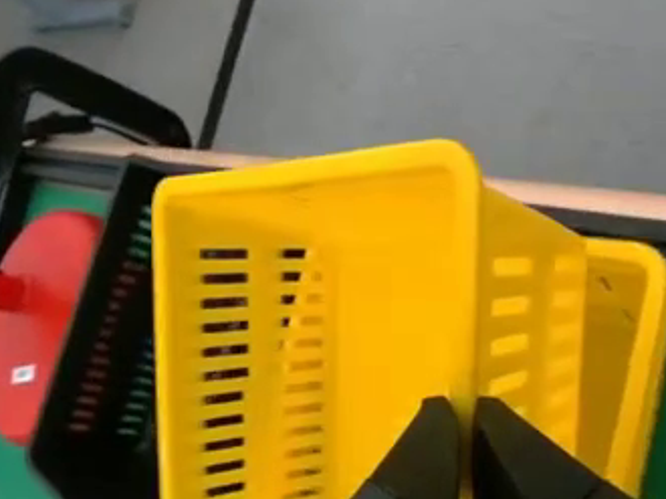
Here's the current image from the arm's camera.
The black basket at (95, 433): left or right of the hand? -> Should be left.
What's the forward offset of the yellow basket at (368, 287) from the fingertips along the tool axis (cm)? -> Still 7.0 centimeters.
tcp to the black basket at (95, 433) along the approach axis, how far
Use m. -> Approximately 0.173 meters.
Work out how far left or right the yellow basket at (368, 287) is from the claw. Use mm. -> For the yellow basket at (368, 287): 17 millimeters to the left.
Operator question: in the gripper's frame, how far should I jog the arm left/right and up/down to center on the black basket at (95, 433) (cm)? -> The in-plane displacement from the gripper axis to the black basket at (95, 433) amounts to 15.2 centimeters to the left and 10.7 centimeters down.
